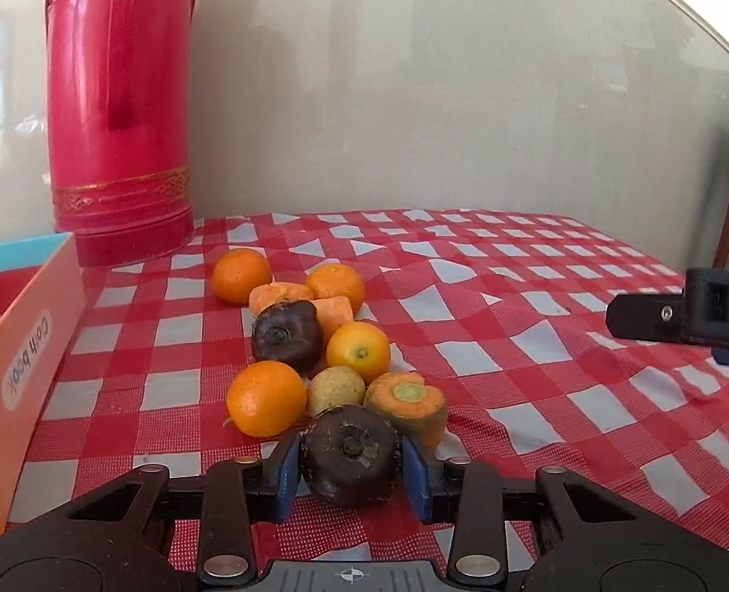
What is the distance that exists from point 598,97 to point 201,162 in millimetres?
651

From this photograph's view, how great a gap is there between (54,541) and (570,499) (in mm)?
104

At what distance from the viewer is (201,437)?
6.60 inches

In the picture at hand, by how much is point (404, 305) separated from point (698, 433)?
21.4 cm

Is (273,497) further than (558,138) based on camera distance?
No

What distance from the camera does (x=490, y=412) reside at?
0.20 metres

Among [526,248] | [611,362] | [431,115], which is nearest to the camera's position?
[611,362]

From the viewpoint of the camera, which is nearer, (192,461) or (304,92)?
(192,461)

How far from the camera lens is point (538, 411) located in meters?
0.20

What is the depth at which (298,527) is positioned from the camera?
0.13 m

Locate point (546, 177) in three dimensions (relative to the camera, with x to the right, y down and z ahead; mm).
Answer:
(299, -201, 647)

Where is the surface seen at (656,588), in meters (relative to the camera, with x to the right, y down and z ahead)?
(0.046, 0.043, 0.043)

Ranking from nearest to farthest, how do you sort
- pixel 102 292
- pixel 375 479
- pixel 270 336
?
pixel 375 479 → pixel 270 336 → pixel 102 292

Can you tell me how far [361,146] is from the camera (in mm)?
535

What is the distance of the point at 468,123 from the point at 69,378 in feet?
1.86

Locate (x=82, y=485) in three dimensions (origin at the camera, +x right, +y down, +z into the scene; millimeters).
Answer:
(-113, 73, 132)

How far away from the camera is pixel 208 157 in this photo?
476 mm

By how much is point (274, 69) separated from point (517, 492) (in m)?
0.51

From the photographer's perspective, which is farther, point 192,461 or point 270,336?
point 270,336

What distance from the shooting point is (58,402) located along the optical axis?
0.574 feet

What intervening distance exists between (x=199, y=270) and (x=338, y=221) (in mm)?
192

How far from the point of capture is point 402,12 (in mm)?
476

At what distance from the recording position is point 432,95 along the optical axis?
1.759 ft
